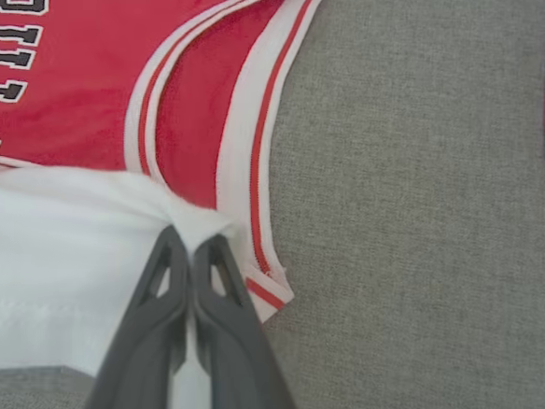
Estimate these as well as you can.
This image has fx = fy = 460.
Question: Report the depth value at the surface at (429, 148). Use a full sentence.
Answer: From the lens, the surface at (429, 148) is about 19.4 centimeters away.

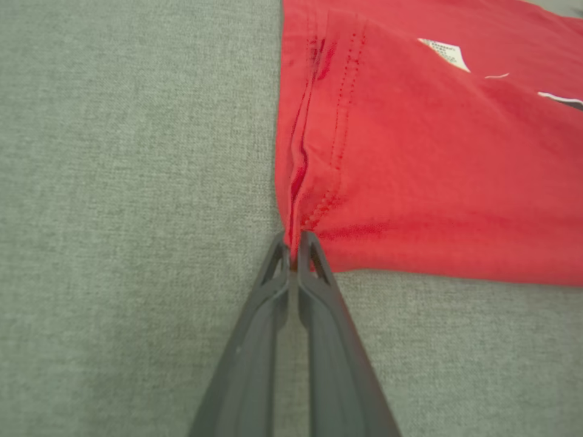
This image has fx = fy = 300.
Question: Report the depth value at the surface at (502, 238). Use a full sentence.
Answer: From the lens, the surface at (502, 238) is about 11.8 centimeters away.

